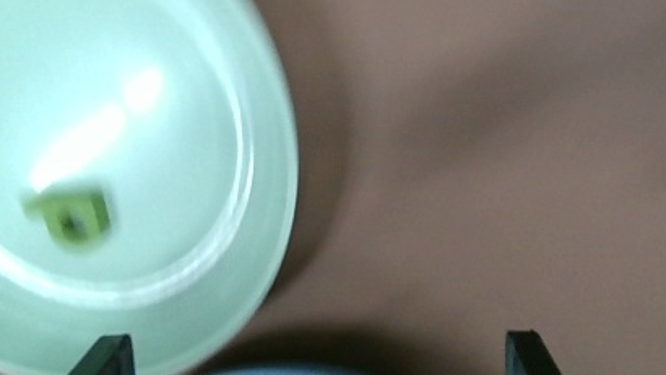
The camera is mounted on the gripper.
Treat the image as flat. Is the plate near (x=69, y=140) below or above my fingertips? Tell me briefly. The plate near (x=69, y=140) appears above the fingertips in the image.
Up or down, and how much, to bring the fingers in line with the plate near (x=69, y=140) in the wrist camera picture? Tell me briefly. 1.6 in up relative to the gripper axis.
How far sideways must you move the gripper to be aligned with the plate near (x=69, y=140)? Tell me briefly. From here, 3.7 in to the left.
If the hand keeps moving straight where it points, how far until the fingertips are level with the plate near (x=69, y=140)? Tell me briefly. Looks like 2.7 in.
